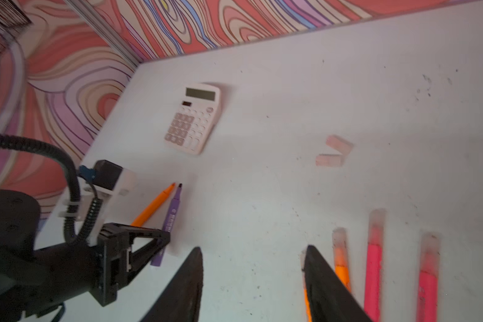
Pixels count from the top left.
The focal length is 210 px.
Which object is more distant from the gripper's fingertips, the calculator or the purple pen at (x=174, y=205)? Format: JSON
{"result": "calculator"}
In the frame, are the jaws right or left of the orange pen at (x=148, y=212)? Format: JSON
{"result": "right"}
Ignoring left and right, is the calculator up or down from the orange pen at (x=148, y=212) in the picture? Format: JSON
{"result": "up"}
